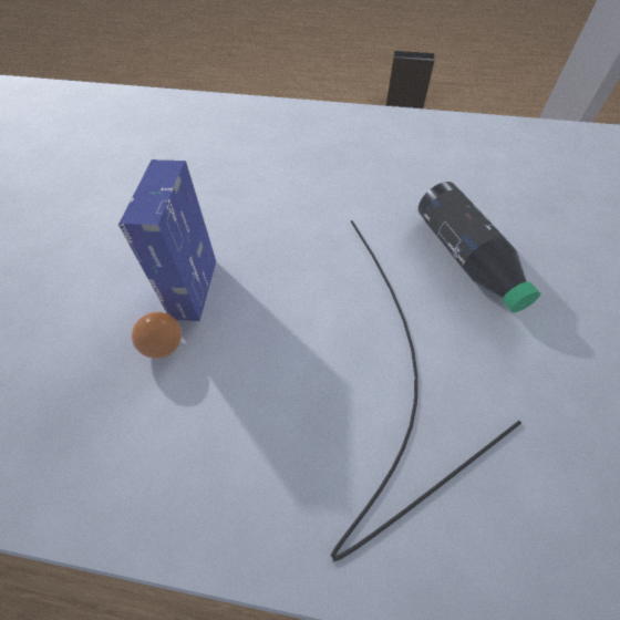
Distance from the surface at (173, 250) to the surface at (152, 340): 8.1cm
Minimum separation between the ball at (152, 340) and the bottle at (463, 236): 28.8cm
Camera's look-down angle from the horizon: 55°
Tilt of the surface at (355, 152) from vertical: 90°
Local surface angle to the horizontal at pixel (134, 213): 0°
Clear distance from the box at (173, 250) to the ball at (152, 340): 0.9cm
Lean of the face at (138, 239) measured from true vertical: 0°
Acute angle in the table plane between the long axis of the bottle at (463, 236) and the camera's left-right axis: 70°
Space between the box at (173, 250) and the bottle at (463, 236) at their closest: 24.0cm
